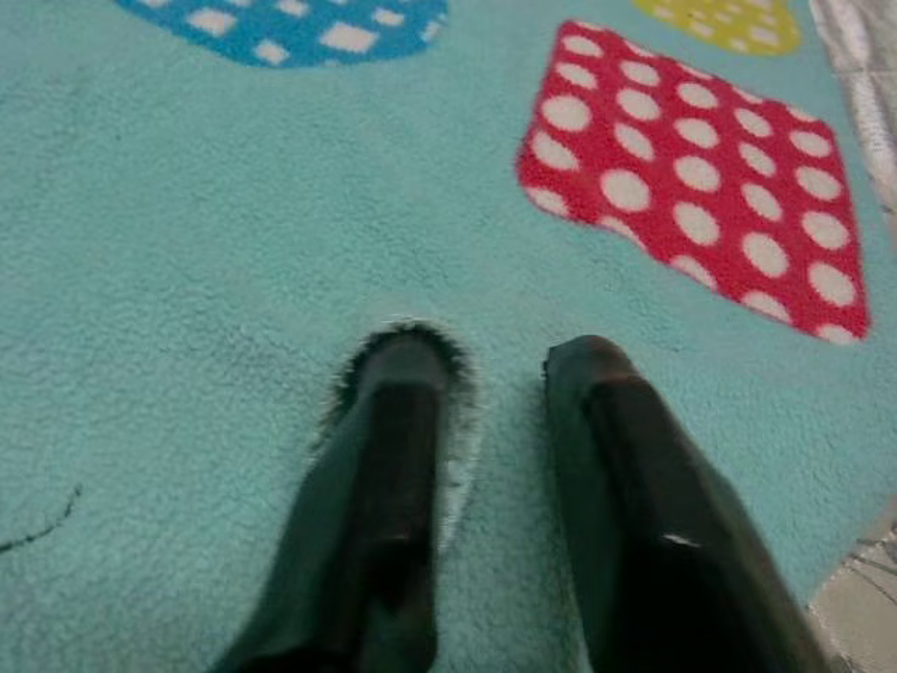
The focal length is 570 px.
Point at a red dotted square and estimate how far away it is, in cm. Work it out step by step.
Position in the image: (721, 178)
Edges: (535, 107), (857, 245)
Size in the image = √((857 − 535)² + (245 − 107)²) = 350 px
Real size ≈ 11.9 cm
Distance from the camera = focal length × real size / size in the image = 570 × 11.9 / 350 = 19.4 cm
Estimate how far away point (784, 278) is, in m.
0.171
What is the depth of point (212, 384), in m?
0.102
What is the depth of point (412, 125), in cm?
15.9
